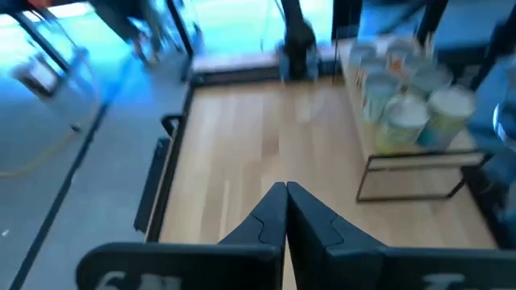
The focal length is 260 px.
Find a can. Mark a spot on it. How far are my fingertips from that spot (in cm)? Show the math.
Where the fingertips would meet: at (284, 193), depth ≈ 11.0 cm
Can: at (452, 105), depth ≈ 42.2 cm
Ahead = object depth - fingertip depth = 42.2 - 11.0 = 31.2 cm
Right of the fingertips ≈ 30.4 cm
Down from the fingertips ≈ -8.7 cm
Total distance = √(ahead² + right² + down²) = √(31.2² + 30.4² + (-8.7)²) = 44.4 cm
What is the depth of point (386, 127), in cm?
44.4
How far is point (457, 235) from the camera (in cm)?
52.9
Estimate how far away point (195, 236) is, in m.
0.61
